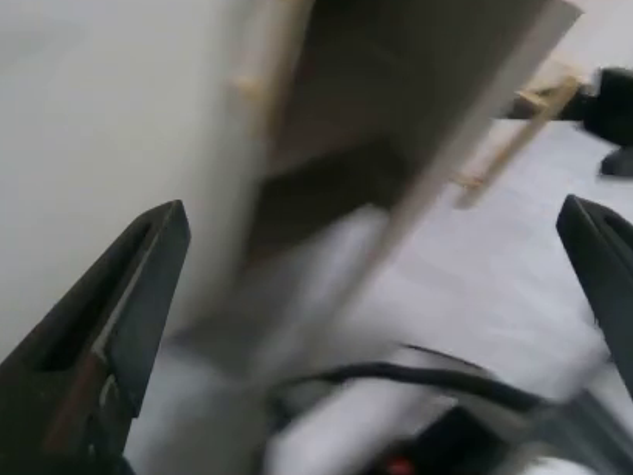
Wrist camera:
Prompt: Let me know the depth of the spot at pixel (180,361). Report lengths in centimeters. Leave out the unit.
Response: 80.2

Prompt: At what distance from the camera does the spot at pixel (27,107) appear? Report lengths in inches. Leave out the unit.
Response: 12.2

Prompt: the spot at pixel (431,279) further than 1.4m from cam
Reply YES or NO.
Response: NO

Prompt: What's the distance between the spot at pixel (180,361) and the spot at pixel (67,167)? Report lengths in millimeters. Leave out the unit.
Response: 496

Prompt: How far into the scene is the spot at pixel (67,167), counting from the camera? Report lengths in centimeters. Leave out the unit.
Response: 37.2

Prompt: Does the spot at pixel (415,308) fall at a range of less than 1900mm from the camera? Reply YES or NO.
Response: YES

